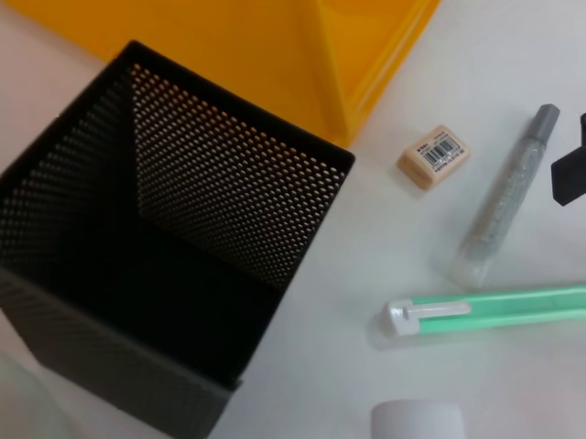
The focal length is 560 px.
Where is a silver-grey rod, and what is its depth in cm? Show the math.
Location: (508, 197)
Edges: (493, 188), (522, 202)
Span in pixels = sqrt((522 - 493)**2 + (202 - 188)**2) = 32 px
Actual span ~ 1.6 cm
Distance from the camera = focal length * actual span / span in pixels = 560 * 1.6 / 32 = 28.0 cm
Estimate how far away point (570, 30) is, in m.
0.379
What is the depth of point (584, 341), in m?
0.266
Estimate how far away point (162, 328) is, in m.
0.229
